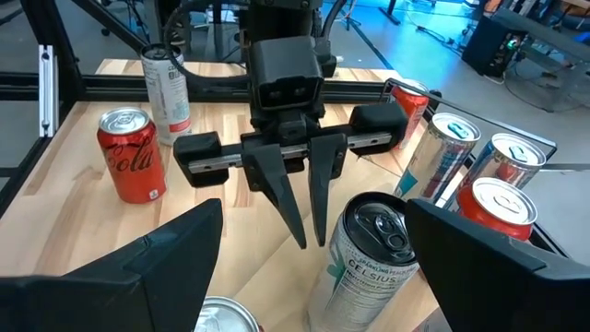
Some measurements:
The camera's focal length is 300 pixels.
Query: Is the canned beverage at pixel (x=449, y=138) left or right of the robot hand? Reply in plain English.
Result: To center on the canned beverage at pixel (x=449, y=138), the arm must translate right.
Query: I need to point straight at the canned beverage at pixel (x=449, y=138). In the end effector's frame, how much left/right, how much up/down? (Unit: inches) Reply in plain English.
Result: To center the canned beverage at pixel (x=449, y=138) on the tool axis, the gripper moves 6.0 inches right and 1.2 inches down.
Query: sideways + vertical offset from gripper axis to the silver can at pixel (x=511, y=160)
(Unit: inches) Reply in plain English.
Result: Aligning the claw with the silver can at pixel (x=511, y=160) in the end effector's frame takes 8.1 inches right and 1.7 inches down.
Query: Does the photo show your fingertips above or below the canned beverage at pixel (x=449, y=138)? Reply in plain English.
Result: In the photo, the fingertips are below the canned beverage at pixel (x=449, y=138).
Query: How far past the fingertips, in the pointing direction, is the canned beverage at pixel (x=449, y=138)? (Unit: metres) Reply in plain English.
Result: In the pointing direction, the distance still to close between the jaws and the canned beverage at pixel (x=449, y=138) is 0.205 metres.
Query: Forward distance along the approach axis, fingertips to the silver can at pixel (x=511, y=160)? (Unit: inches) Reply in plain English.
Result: The forward offset of the silver can at pixel (x=511, y=160) from the gripper's fingertips along the gripper's pointing direction is 7.1 inches.
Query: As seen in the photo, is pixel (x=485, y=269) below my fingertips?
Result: Yes.
